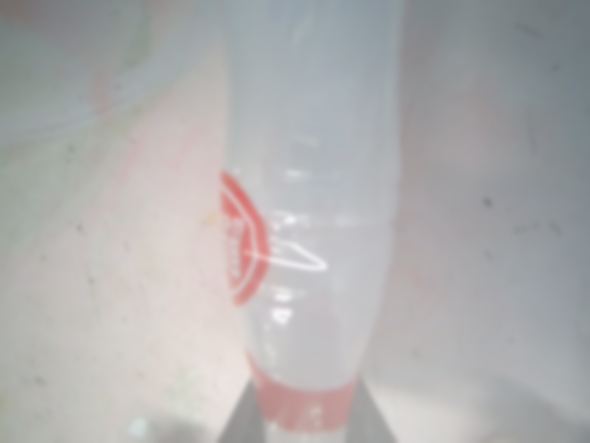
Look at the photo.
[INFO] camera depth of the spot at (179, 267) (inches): 4.9
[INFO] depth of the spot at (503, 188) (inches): 4.0
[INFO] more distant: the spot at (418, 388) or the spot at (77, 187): spot at (77, 187)
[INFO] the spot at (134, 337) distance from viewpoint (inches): 5.0
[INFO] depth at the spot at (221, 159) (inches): 4.8
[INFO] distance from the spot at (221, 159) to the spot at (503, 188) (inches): 4.9
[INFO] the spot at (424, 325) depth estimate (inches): 4.1
